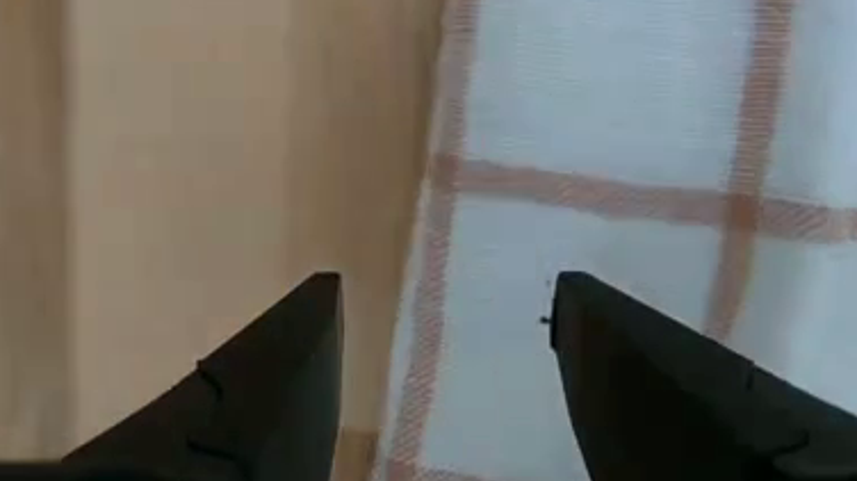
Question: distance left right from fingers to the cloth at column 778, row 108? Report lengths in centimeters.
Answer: Right: 7.0 centimeters.

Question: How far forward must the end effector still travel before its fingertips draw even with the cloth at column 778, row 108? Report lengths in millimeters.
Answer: About 49 millimeters.

